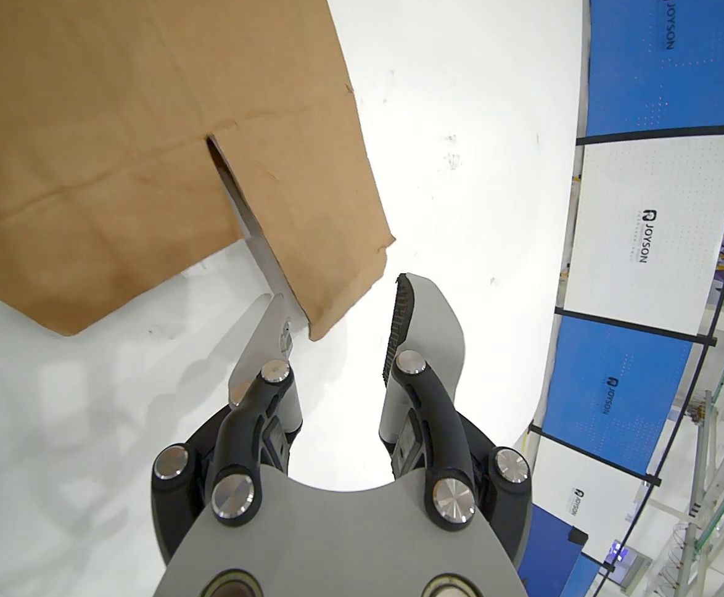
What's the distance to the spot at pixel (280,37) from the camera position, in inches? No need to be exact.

5 in

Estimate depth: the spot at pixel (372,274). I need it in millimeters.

181 mm

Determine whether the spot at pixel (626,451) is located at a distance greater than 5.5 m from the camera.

No

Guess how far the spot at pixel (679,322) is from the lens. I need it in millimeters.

2097 mm

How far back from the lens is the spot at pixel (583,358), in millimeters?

2639 mm

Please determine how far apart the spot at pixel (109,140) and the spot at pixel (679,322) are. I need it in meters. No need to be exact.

3.11 m

